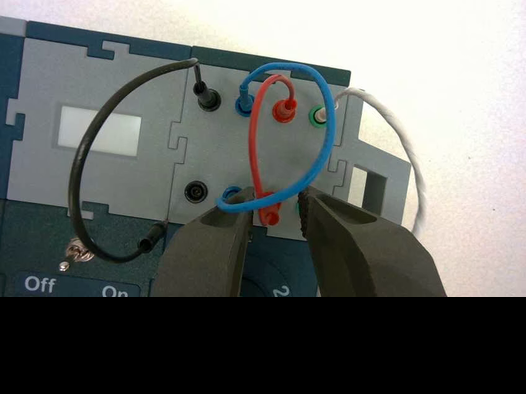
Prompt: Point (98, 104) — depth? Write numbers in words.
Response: One hundred sixty millimetres

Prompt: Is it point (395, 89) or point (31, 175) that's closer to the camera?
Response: Point (31, 175)

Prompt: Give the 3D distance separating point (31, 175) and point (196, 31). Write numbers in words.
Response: One hundred seventy-two millimetres

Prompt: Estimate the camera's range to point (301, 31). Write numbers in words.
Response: Two hundred forty-seven millimetres

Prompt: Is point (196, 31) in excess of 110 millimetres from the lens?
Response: Yes

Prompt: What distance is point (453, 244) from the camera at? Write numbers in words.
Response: Two hundred fifty-eight millimetres

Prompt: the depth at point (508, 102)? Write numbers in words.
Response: Two hundred fifty-three millimetres

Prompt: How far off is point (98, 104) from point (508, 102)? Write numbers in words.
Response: Three hundred fifty-three millimetres

